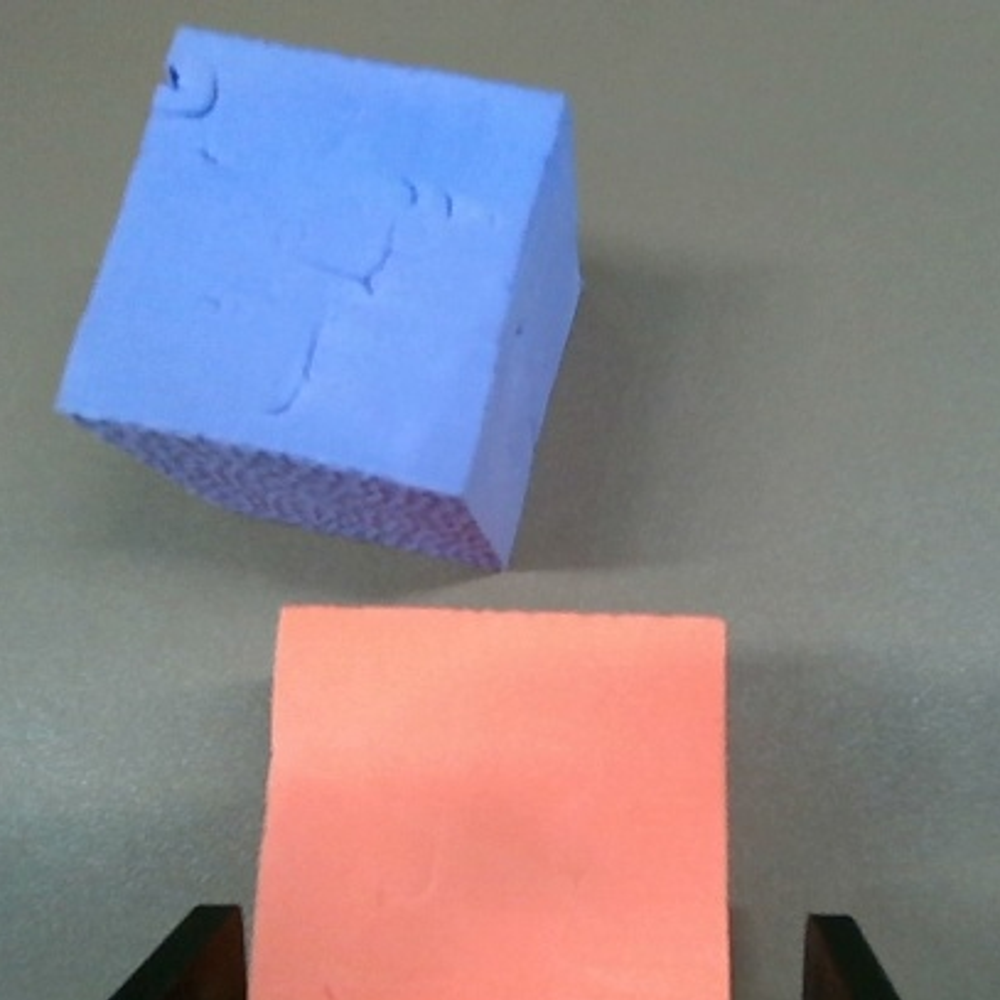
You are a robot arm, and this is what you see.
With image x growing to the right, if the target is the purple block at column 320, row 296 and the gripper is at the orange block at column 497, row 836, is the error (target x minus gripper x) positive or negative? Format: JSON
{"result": "negative"}
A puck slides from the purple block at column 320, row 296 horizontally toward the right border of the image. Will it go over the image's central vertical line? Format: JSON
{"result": "yes"}
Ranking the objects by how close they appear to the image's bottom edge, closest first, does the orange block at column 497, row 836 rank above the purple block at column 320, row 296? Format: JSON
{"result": "yes"}
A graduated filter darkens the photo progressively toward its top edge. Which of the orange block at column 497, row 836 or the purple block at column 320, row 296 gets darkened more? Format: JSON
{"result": "the purple block"}
